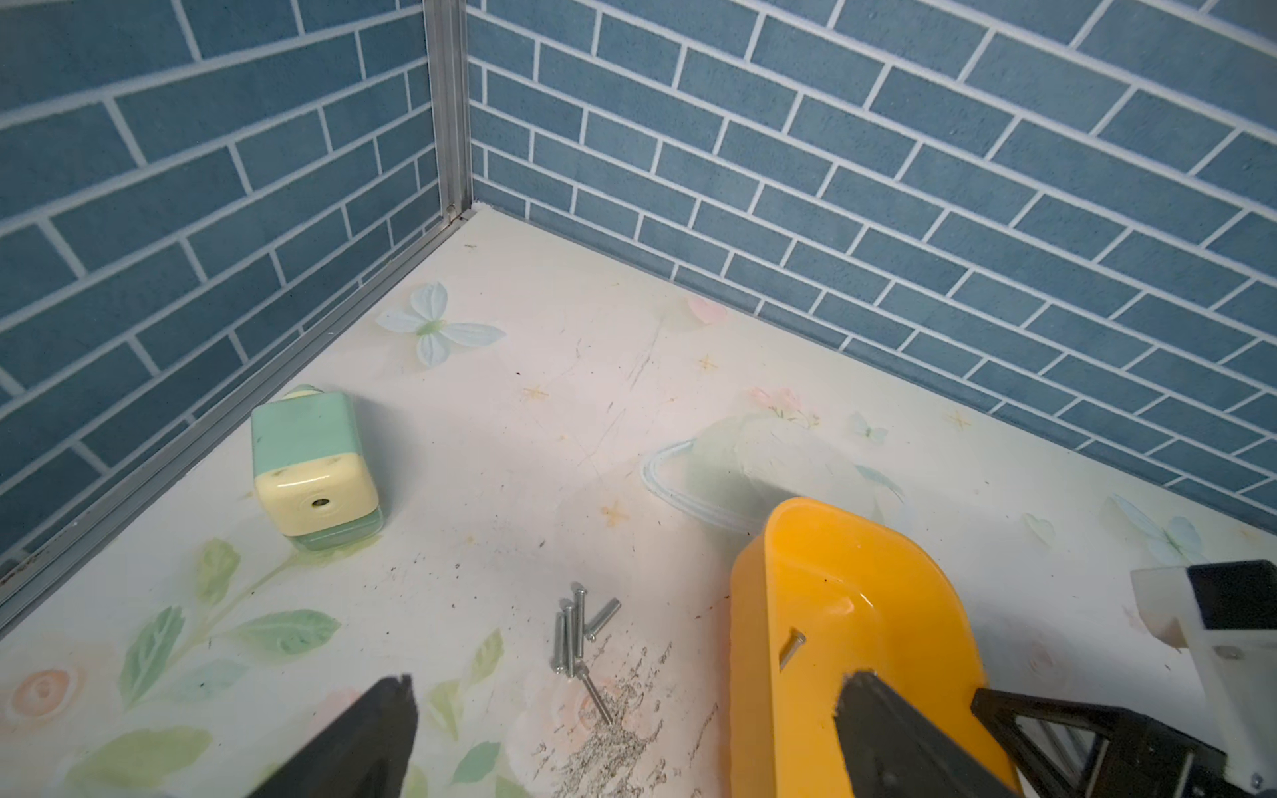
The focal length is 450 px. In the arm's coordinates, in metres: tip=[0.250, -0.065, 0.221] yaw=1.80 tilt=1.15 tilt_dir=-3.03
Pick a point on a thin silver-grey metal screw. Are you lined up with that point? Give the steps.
Thin silver-grey metal screw: at (600, 619)
Where the gripper would land, going straight down: (527, 758)
Error right in the picture ≈ 0.041 m
Error up in the picture ≈ 0.076 m
Picture right, in the arm's axes = (cos(yaw), sin(yaw)) = (cos(1.80), sin(1.80)) = (-0.227, 0.974)
Picture up, in the arm's axes = (-sin(yaw), cos(yaw)) = (-0.974, -0.227)
Move = error right * picture right + error up * picture up = 0.041 * (-0.227, 0.974) + 0.076 * (-0.974, -0.227) = (-0.083, 0.023) m
Target = tip + move = (0.250, -0.065) + (-0.083, 0.023) = (0.167, -0.042) m
Length of the move = sqrt((-0.083)^2 + 0.023^2) = 0.086 m
Lined up (within 0.02 m)? 0.086 >= 0.02, so no
